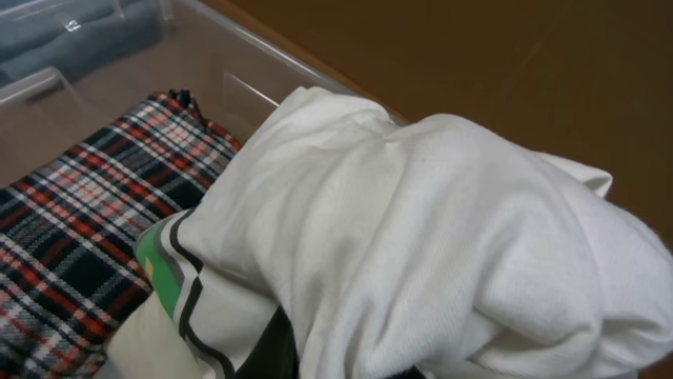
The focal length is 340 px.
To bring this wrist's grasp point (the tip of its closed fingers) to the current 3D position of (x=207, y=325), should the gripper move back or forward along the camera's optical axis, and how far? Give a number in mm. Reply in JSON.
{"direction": "forward", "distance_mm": 28}

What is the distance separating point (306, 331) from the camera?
0.232 ft

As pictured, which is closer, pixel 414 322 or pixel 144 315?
pixel 414 322

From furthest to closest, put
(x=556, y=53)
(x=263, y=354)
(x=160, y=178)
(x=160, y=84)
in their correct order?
1. (x=160, y=84)
2. (x=556, y=53)
3. (x=160, y=178)
4. (x=263, y=354)

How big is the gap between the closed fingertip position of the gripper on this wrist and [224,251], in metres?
0.041

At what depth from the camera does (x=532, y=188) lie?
3.27 inches

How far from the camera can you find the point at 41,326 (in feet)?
0.586

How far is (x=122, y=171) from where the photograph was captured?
236 millimetres

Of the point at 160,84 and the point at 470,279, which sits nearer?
the point at 470,279

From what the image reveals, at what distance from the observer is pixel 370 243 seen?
79 mm

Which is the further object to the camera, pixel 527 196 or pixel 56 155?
pixel 56 155

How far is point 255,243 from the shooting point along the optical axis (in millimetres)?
97

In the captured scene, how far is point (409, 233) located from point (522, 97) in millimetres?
288

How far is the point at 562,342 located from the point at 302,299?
6.1 centimetres

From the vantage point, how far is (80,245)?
0.658 ft

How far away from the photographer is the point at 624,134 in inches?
10.62

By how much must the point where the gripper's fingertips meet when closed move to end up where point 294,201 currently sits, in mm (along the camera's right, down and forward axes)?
(-11, -31, 2)

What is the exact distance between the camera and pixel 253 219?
10.2 centimetres

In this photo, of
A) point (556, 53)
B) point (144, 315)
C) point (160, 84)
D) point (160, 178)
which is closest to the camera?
point (144, 315)

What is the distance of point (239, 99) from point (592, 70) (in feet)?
0.902

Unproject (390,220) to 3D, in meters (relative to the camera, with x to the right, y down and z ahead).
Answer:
(0.014, 0.008, 0.081)

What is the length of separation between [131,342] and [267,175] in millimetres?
141

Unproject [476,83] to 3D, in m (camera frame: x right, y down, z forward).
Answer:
(0.138, -0.100, 0.326)

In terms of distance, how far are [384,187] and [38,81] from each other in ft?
0.913

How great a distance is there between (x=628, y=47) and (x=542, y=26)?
0.190ft

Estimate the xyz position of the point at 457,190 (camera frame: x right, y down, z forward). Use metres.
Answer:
(0.031, 0.000, 0.084)

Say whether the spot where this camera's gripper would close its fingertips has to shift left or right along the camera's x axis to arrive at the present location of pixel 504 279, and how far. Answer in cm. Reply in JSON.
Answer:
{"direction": "right", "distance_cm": 3.8}
